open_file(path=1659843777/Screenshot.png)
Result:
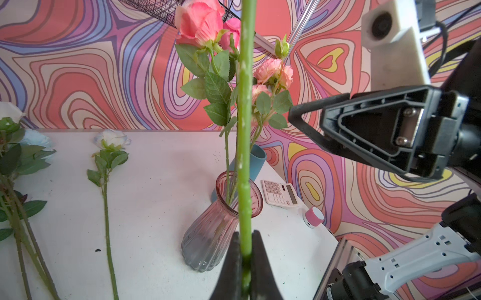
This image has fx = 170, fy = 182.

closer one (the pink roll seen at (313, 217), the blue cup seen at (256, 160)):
The blue cup
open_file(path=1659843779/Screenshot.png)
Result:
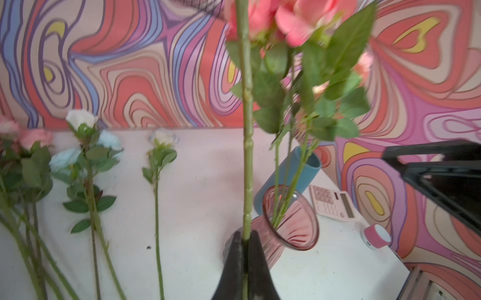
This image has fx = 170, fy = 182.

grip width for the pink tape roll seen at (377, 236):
3 in
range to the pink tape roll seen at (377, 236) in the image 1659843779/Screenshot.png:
21 in
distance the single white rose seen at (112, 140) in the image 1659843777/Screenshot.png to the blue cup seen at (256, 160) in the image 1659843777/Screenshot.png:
16 in
